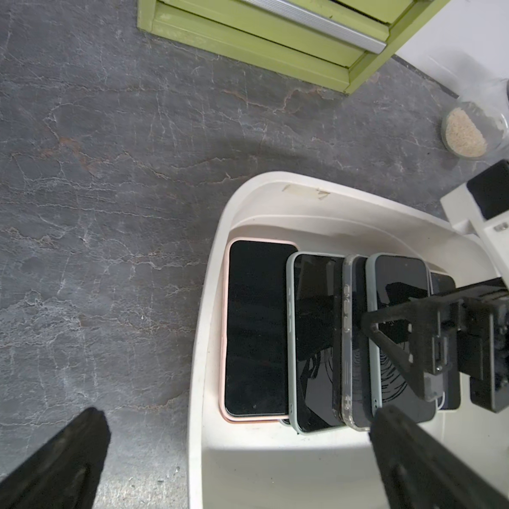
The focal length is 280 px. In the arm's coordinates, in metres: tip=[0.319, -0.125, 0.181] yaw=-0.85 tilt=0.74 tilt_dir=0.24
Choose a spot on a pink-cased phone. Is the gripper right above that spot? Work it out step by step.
Pink-cased phone: at (255, 325)
Going straight down, the gripper lands at: (161, 351)
Offset right in the picture ≈ 0.076 m
Offset up in the picture ≈ 0.020 m
Picture right, in the arm's axes = (cos(yaw), sin(yaw)) = (cos(-0.85), sin(-0.85)) = (0.660, -0.751)
Picture up, in the arm's axes = (-sin(yaw), cos(yaw)) = (0.751, 0.660)
Move = offset right × picture right + offset up × picture up = 0.076 × (0.660, -0.751) + 0.020 × (0.751, 0.660) = (0.065, -0.044) m
Goal = tip + move = (0.319, -0.125) + (0.065, -0.044) = (0.384, -0.169) m
Distance to move = √(0.065² + (-0.044)²) = 0.078 m
Lined up (within 0.02 m)? 0.078 ≥ 0.02, so no
